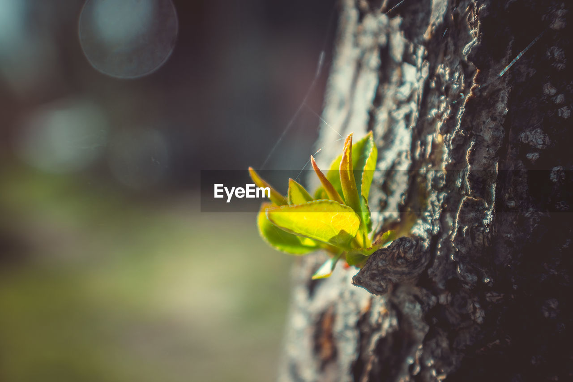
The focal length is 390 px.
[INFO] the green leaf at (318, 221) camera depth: 0.101 metres.
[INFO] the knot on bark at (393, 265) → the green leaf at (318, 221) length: 0.026 metres.
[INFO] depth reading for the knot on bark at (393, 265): 0.109 metres.
